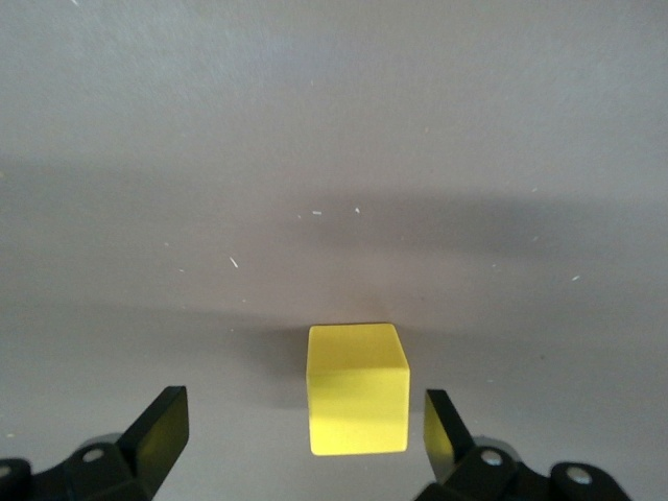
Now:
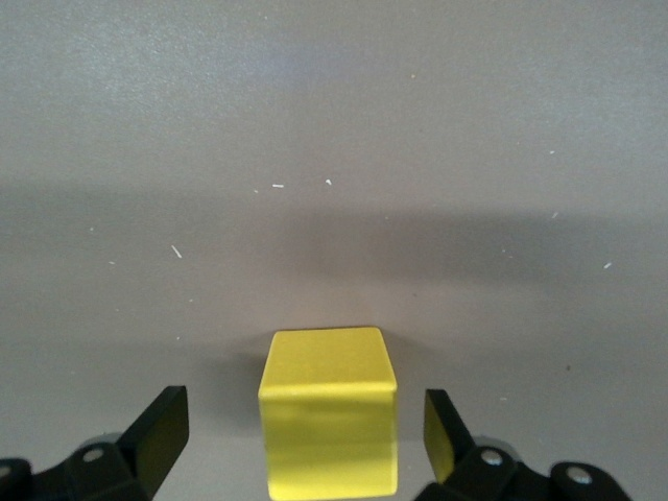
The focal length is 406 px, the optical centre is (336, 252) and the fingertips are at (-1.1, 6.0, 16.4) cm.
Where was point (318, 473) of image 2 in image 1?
[349, 435]
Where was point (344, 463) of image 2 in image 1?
[368, 428]
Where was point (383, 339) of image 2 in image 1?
[397, 333]
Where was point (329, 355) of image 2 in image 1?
[356, 346]
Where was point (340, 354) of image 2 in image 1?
[364, 345]
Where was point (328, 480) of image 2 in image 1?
[356, 440]
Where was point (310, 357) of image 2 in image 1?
[341, 347]
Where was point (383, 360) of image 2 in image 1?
[398, 350]
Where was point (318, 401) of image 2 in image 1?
[348, 383]
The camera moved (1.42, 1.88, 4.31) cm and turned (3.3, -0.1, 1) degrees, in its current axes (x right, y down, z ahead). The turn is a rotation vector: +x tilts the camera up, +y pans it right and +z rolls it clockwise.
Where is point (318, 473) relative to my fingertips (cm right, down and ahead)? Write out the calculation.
In image 1: (349, 435)
Lens distortion: small
Corrected for the turn = (349, 435) rotated by (-3.3, 0.1, -1) degrees = (354, 464)
Parallax in x = 354 - 318 = 36 px
Pixels from centre = 354 - 336 = 18 px
Depth = (focal length * move right - pixels from centre * move ahead) / parallax = (406 * 1.42 - 18 * 4.31) / 36 = (576.52 - 77.58) / 36 = 498.94 / 36 = 13.9 cm
Right of the camera = (x - centre x) * depth / focal length = (318 - 336) * 13.9 / 406 = -0.6 cm
Down from the camera = (y - centre y) * depth / focal length = (473 - 252) * 13.9 / 406 = 7.6 cm
From the fingertips = (right, down, depth) - fingertips = (-0.6, 7.6, 13.9) - (-1.1, 6.0, 16.4) = (0.5, 1.6, -2.5) cm
Between the fingers? maybe
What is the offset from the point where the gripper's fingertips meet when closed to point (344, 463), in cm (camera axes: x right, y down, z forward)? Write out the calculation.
In image 1: (368, 428)
Lens distortion: small
Corrected for the turn = (368, 428) rotated by (-3.3, 0.1, -1) degrees = (373, 456)
Parallax in x = 373 - 344 = 29 px
Pixels from centre = 373 - 336 = 37 px
Depth = (focal length * move right - pixels from centre * move ahead) / parallax = (406 * 1.42 - 37 * 4.31) / 29 = (576.52 - 159.47) / 29 = 417.05 / 29 = 14.4 cm
Right of the camera = (x - centre x) * depth / focal length = (344 - 336) * 14.4 / 406 = 0.3 cm
Down from the camera = (y - centre y) * depth / focal length = (463 - 252) * 14.4 / 406 = 7.5 cm
From the fingertips = (right, down, depth) - fingertips = (0.3, 7.5, 14.4) - (-1.1, 6.0, 16.4) = (1.4, 1.5, -2.0) cm
Between the fingers? maybe
